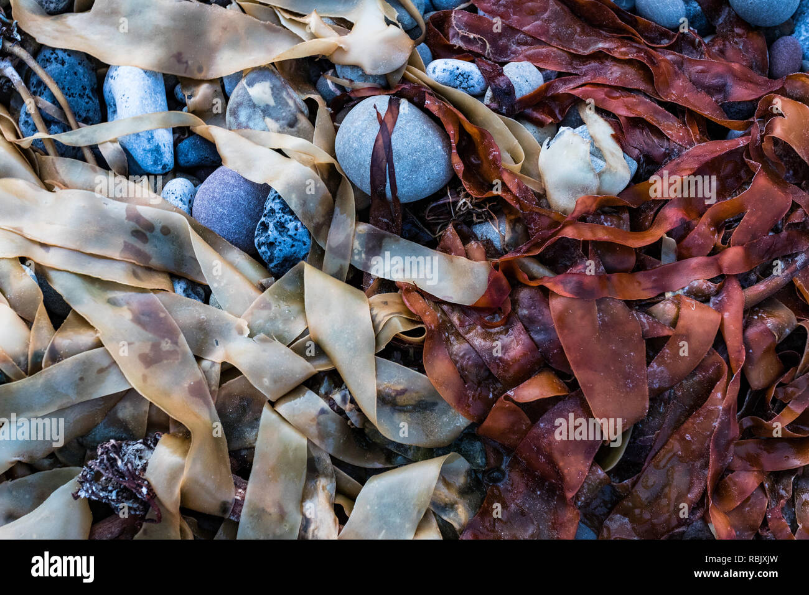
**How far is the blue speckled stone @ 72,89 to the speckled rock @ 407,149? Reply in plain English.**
The segment joining the blue speckled stone @ 72,89 and the speckled rock @ 407,149 has a length of 29.2 cm.

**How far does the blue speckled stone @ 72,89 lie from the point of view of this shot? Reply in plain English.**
Relative to the camera, the blue speckled stone @ 72,89 sits at a depth of 60.0 cm.

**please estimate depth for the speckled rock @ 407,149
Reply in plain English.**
The camera depth at the speckled rock @ 407,149 is 54.0 cm.

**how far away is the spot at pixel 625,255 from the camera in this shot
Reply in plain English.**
The spot at pixel 625,255 lies at roughly 52.5 cm from the camera.

